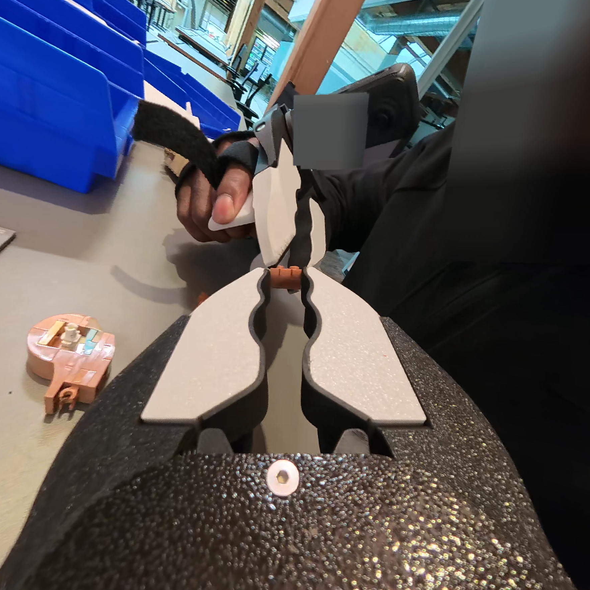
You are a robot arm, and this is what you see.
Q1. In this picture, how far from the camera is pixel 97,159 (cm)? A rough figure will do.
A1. 22 cm

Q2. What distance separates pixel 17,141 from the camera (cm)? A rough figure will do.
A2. 20 cm

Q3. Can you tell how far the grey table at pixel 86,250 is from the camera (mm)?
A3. 198 mm

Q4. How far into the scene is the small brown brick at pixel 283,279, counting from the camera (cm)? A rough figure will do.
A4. 14 cm

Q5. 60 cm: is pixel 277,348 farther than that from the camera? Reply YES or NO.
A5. NO

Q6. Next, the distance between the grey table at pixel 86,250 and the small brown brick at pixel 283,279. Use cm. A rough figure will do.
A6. 17 cm

